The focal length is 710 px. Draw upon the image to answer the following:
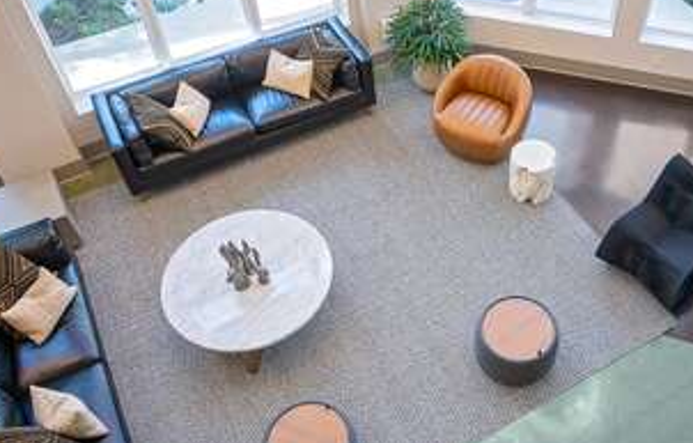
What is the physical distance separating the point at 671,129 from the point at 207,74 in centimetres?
515

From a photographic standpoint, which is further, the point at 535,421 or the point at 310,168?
the point at 310,168

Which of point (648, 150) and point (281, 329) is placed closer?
point (281, 329)

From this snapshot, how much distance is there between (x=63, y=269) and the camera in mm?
6538

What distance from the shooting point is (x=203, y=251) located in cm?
653

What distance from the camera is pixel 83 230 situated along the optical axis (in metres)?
7.46

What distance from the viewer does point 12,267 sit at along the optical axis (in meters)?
6.06

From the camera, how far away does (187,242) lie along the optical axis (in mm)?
6632

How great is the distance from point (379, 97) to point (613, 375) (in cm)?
424

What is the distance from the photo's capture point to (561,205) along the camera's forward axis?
22.7 ft

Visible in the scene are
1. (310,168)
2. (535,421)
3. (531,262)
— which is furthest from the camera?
(310,168)

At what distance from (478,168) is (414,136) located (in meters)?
0.87

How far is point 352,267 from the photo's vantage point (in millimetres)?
6711

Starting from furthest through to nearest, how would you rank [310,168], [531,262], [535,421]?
1. [310,168]
2. [531,262]
3. [535,421]

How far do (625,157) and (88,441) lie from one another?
5.61 meters

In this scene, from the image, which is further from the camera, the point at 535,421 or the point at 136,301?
the point at 136,301

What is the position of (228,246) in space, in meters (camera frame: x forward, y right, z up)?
(6.14, -0.94, -0.20)

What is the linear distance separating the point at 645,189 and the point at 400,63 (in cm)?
341

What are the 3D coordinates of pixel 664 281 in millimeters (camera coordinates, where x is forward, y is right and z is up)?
(5824, 2742, -519)

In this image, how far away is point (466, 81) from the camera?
7.67 meters

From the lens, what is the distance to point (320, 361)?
6.12m

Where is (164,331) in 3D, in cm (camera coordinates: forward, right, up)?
(652, -152, -93)

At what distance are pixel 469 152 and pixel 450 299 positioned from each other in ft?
5.77
